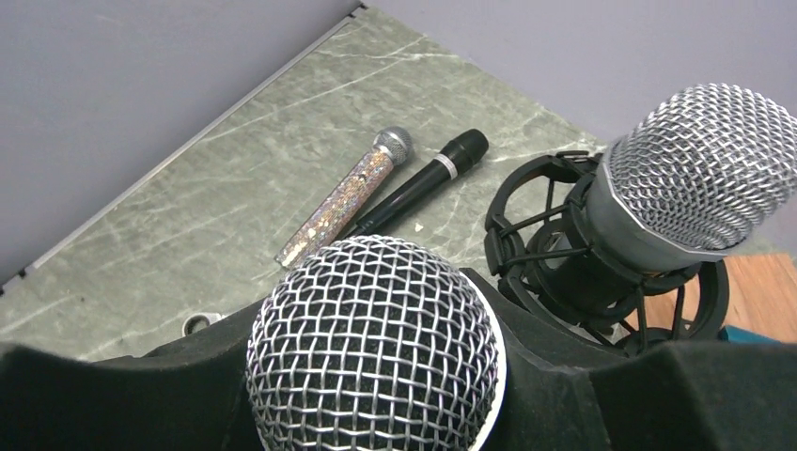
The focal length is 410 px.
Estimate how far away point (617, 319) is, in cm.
15.4
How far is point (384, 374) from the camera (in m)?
0.072
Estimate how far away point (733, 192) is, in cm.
10.5
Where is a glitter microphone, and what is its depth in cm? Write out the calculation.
Pixel: (317, 234)
Edges: (289, 268), (405, 130)
Size in pixels = sqrt((405 - 289)^2 + (268 - 130)^2) = 180 px
True size ≈ 22.3 cm
Depth = focal length * true size / size in pixels = 410 * 22.3 / 180 = 50.8 cm
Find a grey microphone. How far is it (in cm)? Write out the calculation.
Pixel: (695, 178)
Edges: (645, 119), (746, 237)
Size in pixels = sqrt((746 - 645)^2 + (237 - 119)^2) = 155 px
True size ≈ 4.4 cm
Depth = focal length * true size / size in pixels = 410 * 4.4 / 155 = 11.6 cm
